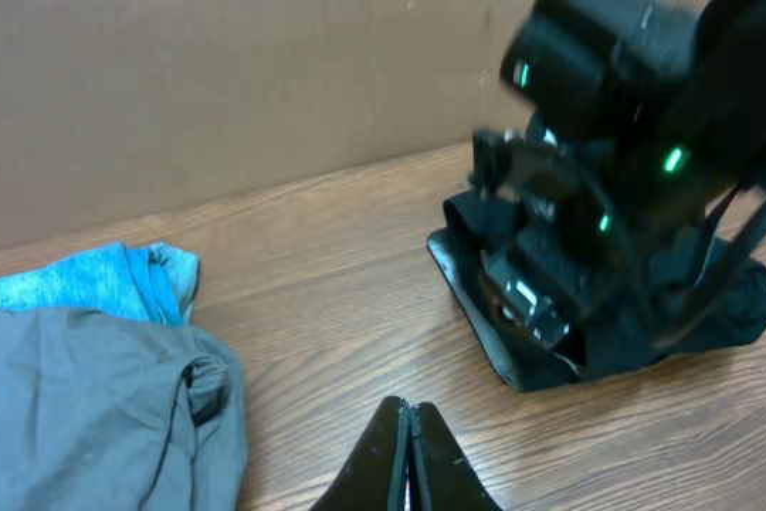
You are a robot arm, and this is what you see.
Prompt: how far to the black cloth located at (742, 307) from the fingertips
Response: 16.4 inches

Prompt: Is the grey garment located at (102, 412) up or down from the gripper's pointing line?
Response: down

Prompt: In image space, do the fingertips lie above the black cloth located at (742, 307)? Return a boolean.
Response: false

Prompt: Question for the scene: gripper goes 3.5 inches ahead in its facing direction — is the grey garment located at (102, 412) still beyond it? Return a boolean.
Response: true

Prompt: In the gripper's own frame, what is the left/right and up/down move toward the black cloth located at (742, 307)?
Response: right 11.3 inches / down 5.6 inches

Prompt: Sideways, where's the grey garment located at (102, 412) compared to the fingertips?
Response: left 7.8 inches

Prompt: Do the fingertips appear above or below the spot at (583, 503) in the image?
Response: above

